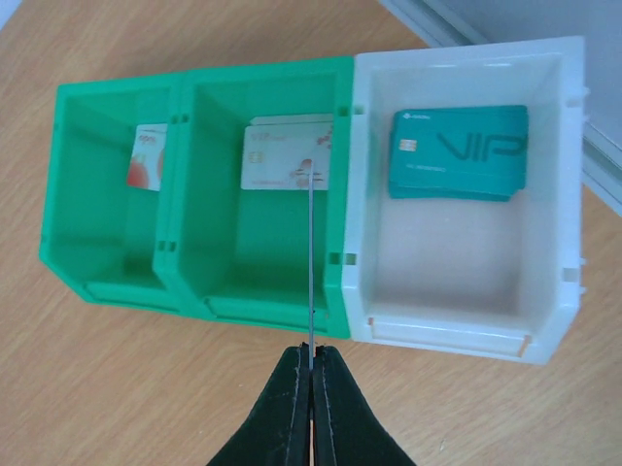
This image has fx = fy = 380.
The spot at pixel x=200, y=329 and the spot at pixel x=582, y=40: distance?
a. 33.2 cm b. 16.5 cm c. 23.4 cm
a.
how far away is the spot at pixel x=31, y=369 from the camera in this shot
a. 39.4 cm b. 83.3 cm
a.
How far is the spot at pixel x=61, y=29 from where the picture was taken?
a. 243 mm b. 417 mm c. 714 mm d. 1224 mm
b.
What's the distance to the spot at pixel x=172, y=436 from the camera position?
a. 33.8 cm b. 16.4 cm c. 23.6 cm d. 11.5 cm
a.
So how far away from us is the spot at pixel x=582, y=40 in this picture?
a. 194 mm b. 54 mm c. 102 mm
a.
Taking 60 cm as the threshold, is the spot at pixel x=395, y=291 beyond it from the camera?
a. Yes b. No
b.
